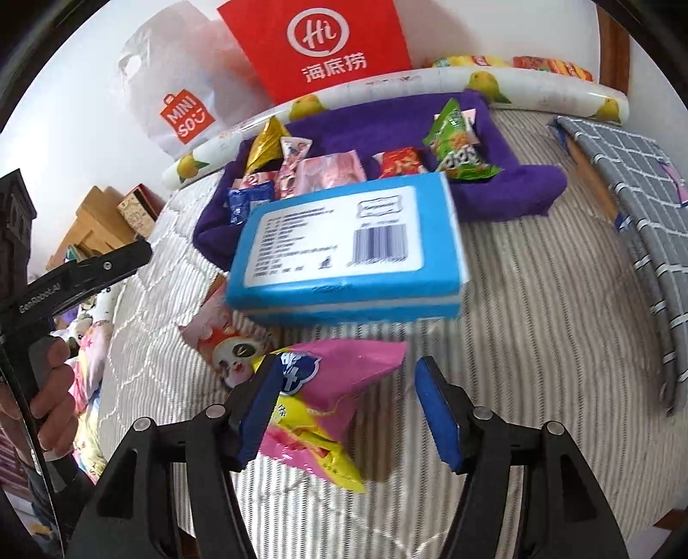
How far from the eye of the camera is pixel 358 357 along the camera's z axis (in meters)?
0.13

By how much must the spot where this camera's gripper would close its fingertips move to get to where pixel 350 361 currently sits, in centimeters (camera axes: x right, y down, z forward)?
(-0.1, -0.2, 0.0)

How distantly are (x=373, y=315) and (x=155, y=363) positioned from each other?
0.861ft

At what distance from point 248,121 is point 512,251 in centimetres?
39.2

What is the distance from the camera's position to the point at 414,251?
13.8 centimetres

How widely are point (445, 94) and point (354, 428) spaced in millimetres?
381

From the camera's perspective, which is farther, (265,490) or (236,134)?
(236,134)

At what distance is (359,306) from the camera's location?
162 mm

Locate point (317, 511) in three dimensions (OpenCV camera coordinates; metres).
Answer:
(-0.023, 0.152, 0.137)

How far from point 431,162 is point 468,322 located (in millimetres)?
162

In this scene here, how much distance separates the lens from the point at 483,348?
0.16 metres

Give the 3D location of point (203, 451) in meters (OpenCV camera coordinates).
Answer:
(-0.039, 0.042, 0.053)

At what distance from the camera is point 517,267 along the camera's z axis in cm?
17.5

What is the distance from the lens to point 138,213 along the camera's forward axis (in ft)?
2.04

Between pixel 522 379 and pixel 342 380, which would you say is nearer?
pixel 342 380

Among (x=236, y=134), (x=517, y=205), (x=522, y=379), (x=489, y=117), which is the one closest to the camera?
(x=522, y=379)

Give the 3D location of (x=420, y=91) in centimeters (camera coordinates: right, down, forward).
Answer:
(9.3, -26.4, 26.5)

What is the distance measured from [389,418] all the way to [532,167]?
21.8cm

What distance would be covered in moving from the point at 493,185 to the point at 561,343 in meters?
0.13

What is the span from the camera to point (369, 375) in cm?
12.1

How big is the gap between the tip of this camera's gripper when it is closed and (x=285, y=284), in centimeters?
6.3

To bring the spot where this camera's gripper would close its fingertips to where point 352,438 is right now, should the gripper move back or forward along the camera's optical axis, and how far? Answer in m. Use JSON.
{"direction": "forward", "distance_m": 0.028}

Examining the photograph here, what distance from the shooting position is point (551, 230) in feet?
0.58

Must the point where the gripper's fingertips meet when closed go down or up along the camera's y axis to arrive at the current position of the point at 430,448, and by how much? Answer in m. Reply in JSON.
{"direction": "down", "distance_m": 0.061}

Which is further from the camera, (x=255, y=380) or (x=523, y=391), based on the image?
(x=523, y=391)

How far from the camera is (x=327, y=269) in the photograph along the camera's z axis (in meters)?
0.15

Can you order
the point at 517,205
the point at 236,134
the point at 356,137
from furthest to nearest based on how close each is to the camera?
the point at 236,134, the point at 356,137, the point at 517,205
